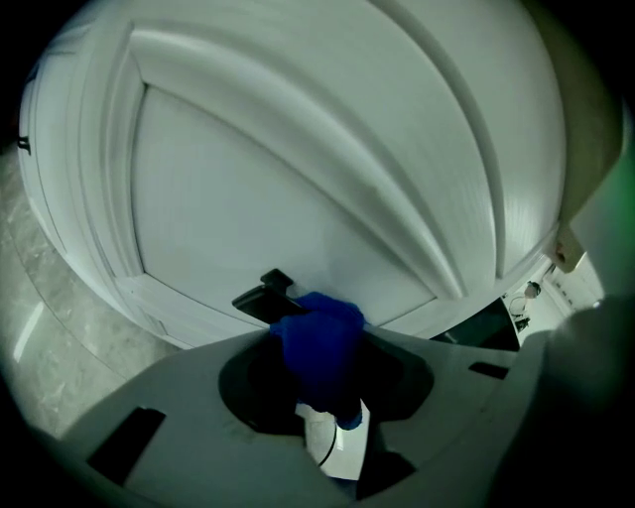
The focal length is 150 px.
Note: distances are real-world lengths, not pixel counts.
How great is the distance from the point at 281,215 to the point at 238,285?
54 mm

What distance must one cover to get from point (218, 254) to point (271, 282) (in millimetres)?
29

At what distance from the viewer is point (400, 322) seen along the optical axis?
105 mm

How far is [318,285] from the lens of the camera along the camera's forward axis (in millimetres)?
79

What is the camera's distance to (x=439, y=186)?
1.60 inches

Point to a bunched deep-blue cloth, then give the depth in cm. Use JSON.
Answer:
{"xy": [319, 342], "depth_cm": 6.2}

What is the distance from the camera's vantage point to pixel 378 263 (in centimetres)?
6.7

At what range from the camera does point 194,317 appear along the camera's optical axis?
0.114m

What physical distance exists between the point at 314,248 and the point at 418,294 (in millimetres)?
72

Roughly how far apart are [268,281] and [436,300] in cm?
10.9

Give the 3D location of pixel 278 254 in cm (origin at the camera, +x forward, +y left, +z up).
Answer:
(6.4, 1.8, -0.1)

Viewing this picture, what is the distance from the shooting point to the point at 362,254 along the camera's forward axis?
6.3cm

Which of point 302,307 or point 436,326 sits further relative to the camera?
point 436,326

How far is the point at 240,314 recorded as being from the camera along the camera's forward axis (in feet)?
0.330

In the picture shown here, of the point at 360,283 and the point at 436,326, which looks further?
the point at 436,326

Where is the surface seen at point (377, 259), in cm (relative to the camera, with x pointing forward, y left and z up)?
(6.5, -2.6, -0.3)

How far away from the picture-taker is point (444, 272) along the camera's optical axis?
0.211ft

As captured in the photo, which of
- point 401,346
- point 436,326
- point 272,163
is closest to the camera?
point 272,163
